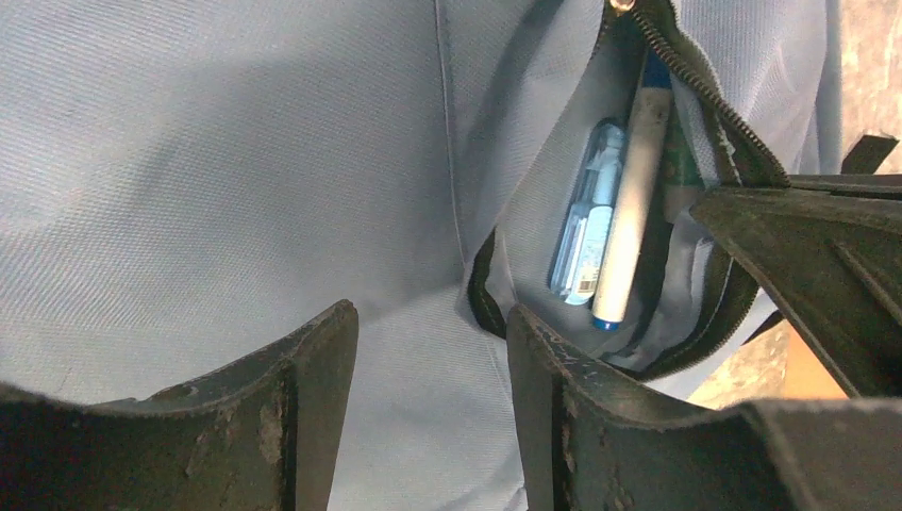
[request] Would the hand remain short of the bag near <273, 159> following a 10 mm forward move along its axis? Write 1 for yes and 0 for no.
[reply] 1
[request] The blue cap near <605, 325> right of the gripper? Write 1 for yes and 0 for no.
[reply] 1
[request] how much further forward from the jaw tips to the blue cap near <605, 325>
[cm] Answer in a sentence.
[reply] Looking down the gripper's axis, the fingertips are behind the blue cap near <605, 325> by 3.4 cm.
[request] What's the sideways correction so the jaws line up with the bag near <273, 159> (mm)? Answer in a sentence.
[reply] The arm's lateral step to align the jaws with the bag near <273, 159> is 47 mm left.
